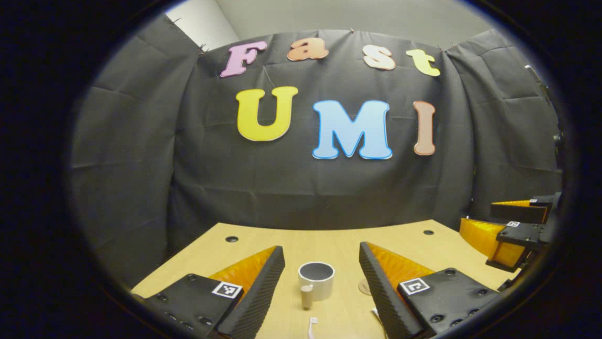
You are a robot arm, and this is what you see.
Q1. Could you check if the desk at pixel column 341, row 244 is closer to the camera than 120 centimeters?
Options: No | Yes
A1. Yes

Q2. From this vantage point, how far off is pixel column 411, row 119?
Options: 35.0 centimeters | 19.5 centimeters | 62.6 centimeters
A2. 62.6 centimeters

Q3. How far are the desk at pixel column 341, row 244 and pixel column 352, row 186 from each other?
Options: 28.3 centimeters | 8.2 centimeters | 15.2 centimeters
A3. 28.3 centimeters

